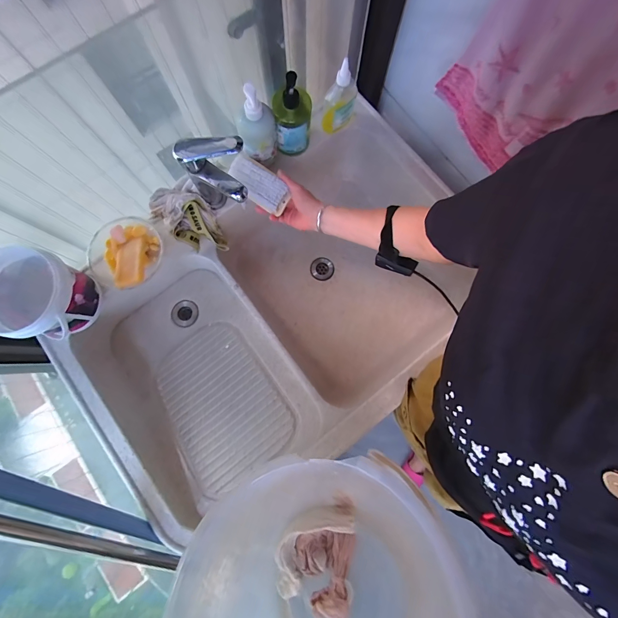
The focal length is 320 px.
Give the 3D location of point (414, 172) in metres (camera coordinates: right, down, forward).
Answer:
(0.226, -0.292, 0.679)

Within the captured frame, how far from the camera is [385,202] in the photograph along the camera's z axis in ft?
2.662

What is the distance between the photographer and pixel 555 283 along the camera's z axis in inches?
8.18

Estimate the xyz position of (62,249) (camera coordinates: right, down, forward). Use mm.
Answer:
(-630, -152, 817)

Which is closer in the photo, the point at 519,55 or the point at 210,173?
the point at 519,55

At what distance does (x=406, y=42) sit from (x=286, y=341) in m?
0.681

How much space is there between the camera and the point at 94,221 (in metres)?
0.818

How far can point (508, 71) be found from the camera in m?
0.466

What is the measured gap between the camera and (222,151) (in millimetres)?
529

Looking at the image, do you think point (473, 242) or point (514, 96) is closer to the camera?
point (473, 242)

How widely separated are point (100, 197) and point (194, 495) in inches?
27.98

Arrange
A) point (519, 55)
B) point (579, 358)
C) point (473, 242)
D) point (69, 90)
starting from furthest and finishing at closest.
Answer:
point (69, 90), point (519, 55), point (473, 242), point (579, 358)

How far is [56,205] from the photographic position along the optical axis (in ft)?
2.414

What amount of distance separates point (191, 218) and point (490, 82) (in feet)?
1.876

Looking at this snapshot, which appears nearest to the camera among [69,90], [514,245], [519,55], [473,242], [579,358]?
[579,358]

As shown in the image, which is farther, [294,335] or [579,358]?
[294,335]

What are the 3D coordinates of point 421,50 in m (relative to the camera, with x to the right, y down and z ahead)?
(0.216, -0.497, 0.601)

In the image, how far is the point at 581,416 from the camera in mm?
191

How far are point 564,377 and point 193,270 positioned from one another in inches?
28.56

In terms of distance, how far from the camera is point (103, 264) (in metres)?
0.635

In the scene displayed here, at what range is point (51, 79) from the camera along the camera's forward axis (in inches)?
20.83

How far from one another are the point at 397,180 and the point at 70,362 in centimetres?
77.9

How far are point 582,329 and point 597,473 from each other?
85 mm
